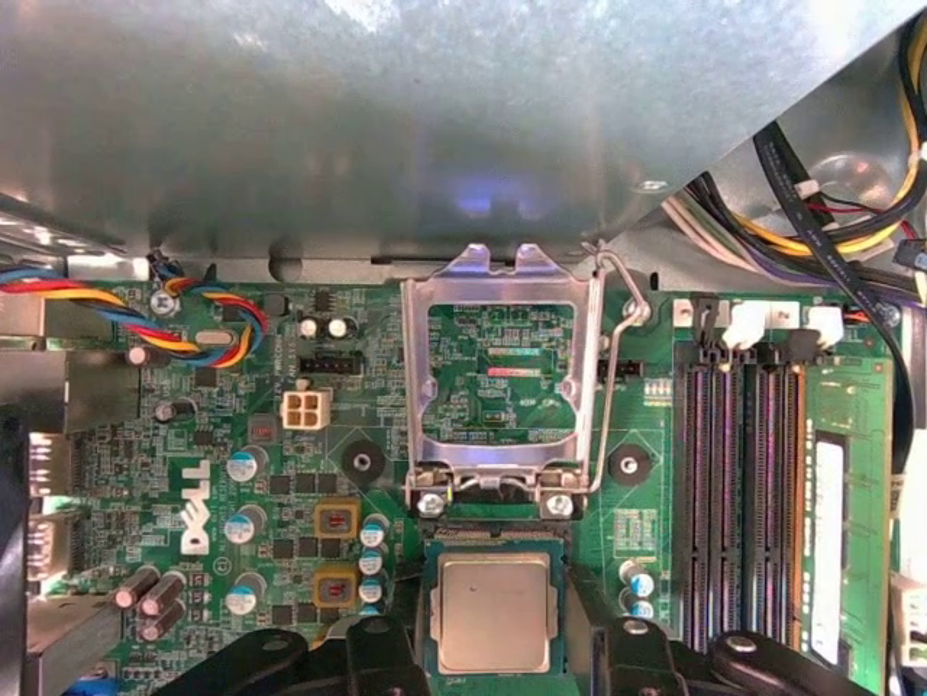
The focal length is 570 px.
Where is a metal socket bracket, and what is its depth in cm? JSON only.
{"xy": [465, 282], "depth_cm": 13.6}
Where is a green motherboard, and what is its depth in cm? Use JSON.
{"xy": [497, 355], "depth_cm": 16.2}
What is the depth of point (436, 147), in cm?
7.9
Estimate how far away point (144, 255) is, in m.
0.168
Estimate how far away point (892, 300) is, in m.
0.157
